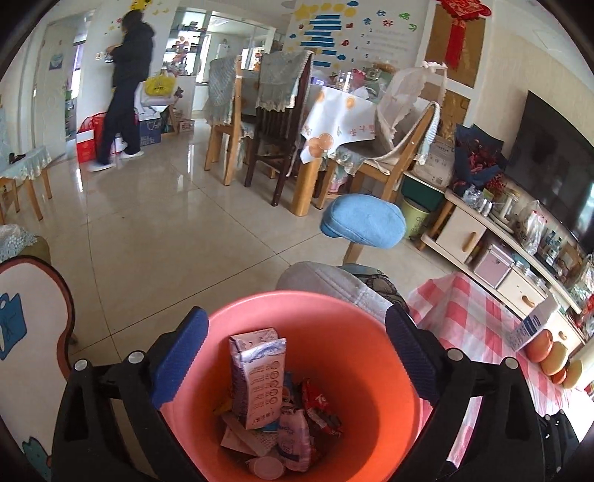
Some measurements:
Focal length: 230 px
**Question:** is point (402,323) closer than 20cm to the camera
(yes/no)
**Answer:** yes

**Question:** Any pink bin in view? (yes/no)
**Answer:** yes

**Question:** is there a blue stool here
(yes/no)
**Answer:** yes

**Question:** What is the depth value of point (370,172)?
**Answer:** 122.5cm

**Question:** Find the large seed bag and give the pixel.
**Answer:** This photo doesn't show any large seed bag.

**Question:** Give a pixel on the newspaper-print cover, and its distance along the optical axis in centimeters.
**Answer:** I can't tell, because I don't see any newspaper-print cover.

